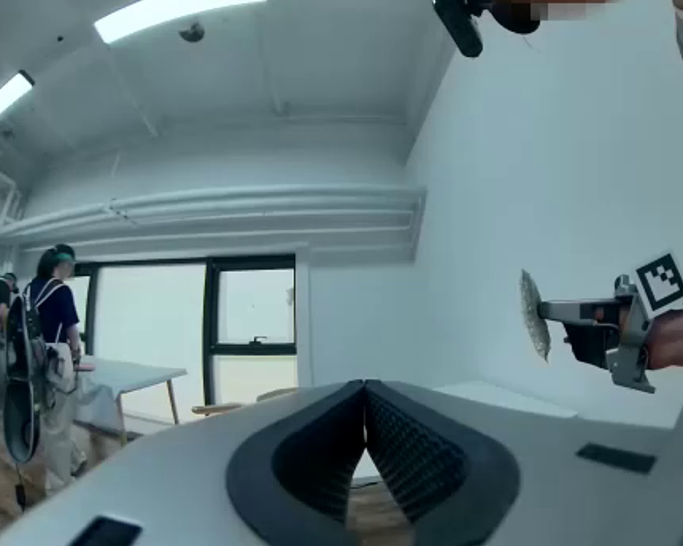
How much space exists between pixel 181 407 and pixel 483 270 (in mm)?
2844

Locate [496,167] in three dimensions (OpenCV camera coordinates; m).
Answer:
(0.678, -0.465, 0.878)

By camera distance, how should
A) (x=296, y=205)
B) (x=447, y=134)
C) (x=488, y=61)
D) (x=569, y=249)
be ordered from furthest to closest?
(x=296, y=205)
(x=447, y=134)
(x=488, y=61)
(x=569, y=249)

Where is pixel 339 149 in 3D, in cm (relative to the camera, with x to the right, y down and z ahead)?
(-3.5, -119.4, 216.4)

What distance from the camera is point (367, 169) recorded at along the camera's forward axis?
212.3 centimetres

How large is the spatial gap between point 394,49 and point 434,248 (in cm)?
181.2

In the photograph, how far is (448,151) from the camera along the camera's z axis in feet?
4.232

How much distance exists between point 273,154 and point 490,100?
1899 mm

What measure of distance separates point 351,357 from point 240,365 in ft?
3.624

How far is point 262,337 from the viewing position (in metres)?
2.216

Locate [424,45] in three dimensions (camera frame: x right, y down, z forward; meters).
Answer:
(0.679, -1.952, 1.485)

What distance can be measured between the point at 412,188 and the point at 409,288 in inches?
33.35

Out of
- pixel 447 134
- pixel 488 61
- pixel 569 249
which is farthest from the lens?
pixel 447 134

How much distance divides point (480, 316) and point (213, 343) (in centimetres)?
225.7

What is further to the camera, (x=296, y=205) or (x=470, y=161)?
(x=296, y=205)

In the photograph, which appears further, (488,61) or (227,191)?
(227,191)

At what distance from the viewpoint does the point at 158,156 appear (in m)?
2.121

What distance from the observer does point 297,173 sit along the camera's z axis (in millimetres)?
2094

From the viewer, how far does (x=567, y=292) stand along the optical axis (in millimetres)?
562

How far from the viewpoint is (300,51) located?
1627 mm

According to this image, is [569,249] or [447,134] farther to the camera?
[447,134]

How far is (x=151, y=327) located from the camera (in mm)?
2195

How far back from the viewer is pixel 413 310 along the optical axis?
6.496ft
